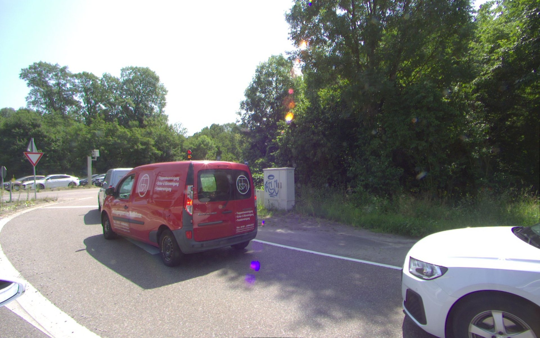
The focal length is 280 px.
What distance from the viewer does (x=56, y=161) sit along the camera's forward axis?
45.1 m

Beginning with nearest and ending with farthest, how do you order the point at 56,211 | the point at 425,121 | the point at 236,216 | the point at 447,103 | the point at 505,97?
the point at 236,216 → the point at 425,121 → the point at 447,103 → the point at 56,211 → the point at 505,97

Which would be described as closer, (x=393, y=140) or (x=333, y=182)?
(x=393, y=140)

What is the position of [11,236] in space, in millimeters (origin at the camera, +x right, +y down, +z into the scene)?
(-6493, 1507, 6929)

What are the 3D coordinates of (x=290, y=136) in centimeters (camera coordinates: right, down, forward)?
(99, -182, 1388)

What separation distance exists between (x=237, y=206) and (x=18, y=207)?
481 inches

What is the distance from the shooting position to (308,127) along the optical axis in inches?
514

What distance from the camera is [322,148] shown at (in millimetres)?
12249

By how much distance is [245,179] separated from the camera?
17.4ft

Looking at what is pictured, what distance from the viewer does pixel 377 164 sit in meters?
10.8

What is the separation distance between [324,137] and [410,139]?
3.58m

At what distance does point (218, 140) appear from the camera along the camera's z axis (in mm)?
76737

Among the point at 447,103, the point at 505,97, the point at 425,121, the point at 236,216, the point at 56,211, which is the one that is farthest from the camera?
the point at 505,97

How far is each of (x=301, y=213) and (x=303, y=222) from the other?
1160 mm

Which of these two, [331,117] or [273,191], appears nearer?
[273,191]

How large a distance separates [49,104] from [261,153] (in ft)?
212

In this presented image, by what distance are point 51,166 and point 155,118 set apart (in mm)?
23818

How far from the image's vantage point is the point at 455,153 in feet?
39.6

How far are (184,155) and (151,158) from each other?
10051mm

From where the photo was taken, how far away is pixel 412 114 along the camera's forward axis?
10364 millimetres

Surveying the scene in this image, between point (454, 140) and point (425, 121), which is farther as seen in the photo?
point (454, 140)

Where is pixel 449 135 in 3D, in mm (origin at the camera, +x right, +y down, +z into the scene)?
(6843, -1402, 10536)

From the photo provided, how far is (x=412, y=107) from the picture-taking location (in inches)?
414
